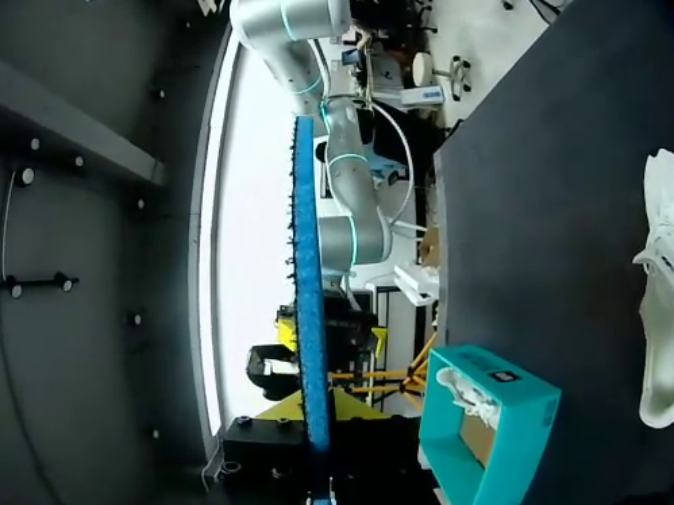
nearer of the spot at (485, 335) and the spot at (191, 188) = The spot at (485, 335).
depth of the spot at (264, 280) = 3.23 metres.
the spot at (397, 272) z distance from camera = 3.06 metres.
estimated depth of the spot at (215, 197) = 3.13 metres.
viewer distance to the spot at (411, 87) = 2.90 metres.
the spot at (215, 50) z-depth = 2.81 metres.
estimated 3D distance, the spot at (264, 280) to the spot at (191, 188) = 1.39 metres.
